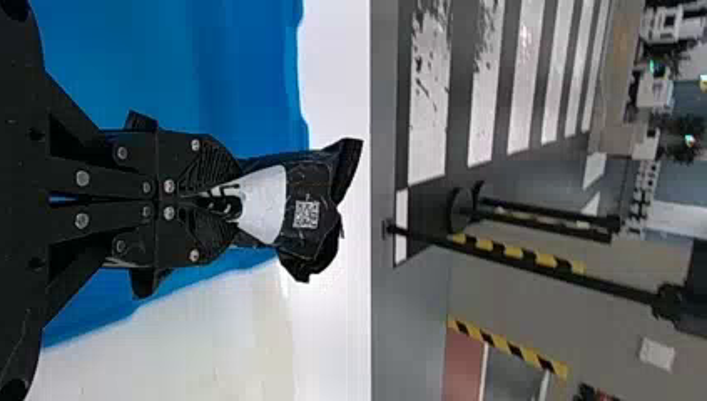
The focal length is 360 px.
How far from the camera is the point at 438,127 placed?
2.124 meters

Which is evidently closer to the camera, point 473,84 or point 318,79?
point 318,79

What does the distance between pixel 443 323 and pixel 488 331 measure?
336 millimetres

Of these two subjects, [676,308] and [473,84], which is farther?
[473,84]

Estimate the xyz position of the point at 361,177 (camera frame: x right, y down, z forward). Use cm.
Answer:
(1.2, -3.2, 50.6)

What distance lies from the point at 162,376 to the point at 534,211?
2494 millimetres

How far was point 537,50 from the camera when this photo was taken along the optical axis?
3143 mm

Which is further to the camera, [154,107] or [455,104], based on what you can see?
[455,104]

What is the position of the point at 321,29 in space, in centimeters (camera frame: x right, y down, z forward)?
(-3.7, -19.7, 41.3)

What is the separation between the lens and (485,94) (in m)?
2.522

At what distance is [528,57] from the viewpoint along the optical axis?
3.034 m

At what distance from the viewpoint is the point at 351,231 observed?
20.12 inches

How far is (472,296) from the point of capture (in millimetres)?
2487

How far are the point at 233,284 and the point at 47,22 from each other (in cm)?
26.5

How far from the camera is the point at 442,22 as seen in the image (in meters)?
1.958

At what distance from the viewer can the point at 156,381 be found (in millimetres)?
340

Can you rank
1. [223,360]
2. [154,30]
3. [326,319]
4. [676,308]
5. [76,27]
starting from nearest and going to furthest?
[76,27] → [154,30] → [223,360] → [326,319] → [676,308]

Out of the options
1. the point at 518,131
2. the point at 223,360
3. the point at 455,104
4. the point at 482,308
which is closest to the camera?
the point at 223,360

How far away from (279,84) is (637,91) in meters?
9.197

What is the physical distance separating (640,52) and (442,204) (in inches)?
313.05

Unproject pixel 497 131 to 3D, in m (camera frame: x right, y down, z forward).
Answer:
(1.111, -0.538, 2.791)

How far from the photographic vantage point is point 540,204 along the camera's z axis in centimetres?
405.4

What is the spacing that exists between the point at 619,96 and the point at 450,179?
5498 mm
